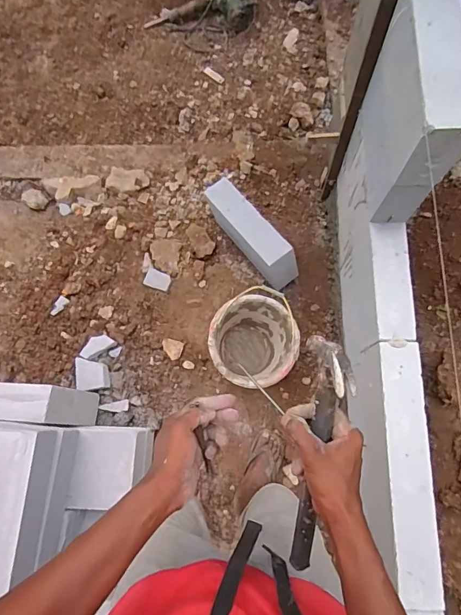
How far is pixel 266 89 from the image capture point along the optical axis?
6.128ft

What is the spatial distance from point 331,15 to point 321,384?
205.9 cm

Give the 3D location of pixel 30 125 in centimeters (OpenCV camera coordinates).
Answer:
(-90.1, -81.7, 190.2)

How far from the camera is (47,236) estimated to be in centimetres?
165.4

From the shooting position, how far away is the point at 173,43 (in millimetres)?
1954

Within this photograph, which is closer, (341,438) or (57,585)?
(57,585)

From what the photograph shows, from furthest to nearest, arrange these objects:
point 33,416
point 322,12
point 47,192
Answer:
point 322,12, point 47,192, point 33,416

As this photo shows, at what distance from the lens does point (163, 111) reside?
1886mm

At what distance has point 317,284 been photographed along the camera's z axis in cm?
155.6

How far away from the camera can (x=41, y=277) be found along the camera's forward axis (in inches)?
62.15

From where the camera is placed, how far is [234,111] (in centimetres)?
185.6

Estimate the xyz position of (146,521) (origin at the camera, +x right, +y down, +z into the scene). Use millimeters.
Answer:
(-90, 230, 448)

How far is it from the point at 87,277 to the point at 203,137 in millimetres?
809

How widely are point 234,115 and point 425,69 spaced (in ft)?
3.99

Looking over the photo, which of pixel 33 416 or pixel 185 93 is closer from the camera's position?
pixel 33 416

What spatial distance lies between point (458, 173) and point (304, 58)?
35.64 inches

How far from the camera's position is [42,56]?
1966mm

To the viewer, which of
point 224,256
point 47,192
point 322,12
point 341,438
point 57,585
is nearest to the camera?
point 57,585

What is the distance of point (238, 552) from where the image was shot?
55.2 centimetres

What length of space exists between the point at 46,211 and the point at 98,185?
0.770 feet

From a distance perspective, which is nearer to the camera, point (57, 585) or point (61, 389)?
point (57, 585)

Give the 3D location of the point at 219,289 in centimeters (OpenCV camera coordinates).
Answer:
(-4.0, -6.5, 152.5)

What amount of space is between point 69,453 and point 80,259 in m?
0.80
